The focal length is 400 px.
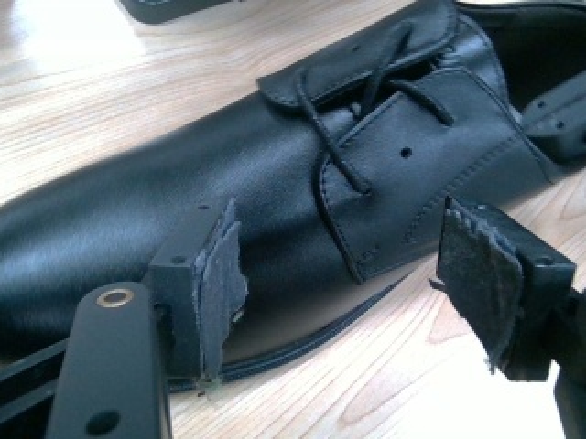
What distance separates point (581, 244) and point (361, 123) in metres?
0.189

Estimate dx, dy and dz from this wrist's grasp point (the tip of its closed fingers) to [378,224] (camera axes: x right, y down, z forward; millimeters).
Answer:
(20, 0, 36)

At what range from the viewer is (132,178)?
0.134m

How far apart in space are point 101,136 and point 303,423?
0.161 metres

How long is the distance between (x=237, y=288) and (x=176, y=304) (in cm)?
3.4

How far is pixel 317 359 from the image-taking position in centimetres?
17.8

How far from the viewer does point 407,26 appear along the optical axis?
146mm

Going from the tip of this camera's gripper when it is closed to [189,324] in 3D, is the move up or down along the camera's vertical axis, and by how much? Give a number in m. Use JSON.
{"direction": "down", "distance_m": 0.018}

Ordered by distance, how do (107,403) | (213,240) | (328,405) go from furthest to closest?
(328,405), (213,240), (107,403)

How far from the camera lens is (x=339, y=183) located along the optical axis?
143mm

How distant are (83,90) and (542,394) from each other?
278 millimetres

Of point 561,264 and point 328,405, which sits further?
point 328,405

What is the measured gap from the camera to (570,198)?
0.830 ft

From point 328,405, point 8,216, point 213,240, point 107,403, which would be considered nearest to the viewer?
point 107,403

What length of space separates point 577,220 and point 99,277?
0.271 m

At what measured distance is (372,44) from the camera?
5.81 inches

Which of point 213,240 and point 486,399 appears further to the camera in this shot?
point 486,399

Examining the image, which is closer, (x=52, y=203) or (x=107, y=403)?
(x=107, y=403)

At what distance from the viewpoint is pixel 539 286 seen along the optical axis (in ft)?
0.231

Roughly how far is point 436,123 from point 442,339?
11.0 cm

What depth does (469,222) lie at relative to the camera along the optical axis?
9.2cm

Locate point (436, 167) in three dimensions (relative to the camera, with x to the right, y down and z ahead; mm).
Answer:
(53, -19, 145)

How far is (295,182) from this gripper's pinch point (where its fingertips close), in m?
0.035

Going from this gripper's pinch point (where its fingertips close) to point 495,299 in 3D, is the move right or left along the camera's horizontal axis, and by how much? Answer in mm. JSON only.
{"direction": "right", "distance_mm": 30}

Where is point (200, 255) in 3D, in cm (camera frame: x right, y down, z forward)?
(-1.8, 0.7, 7.8)

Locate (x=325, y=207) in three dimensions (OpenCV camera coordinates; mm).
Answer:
(12, -4, 142)

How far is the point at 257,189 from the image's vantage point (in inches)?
5.23
